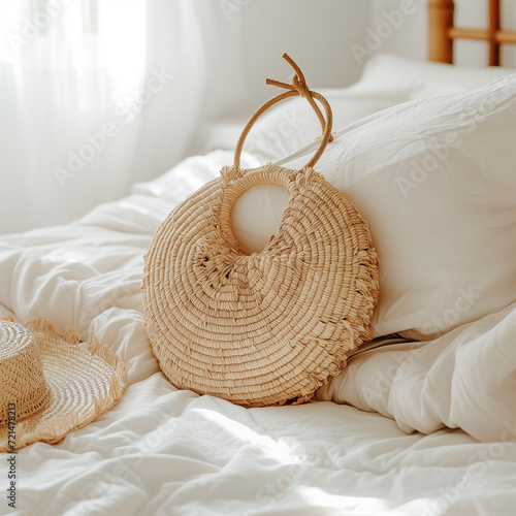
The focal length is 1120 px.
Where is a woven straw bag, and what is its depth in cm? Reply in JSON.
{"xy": [263, 290], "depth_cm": 175.1}
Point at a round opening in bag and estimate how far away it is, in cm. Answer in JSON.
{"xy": [258, 216], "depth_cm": 185.3}
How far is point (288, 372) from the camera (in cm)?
174.0
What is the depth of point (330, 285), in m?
1.713
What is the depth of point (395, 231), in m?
1.733
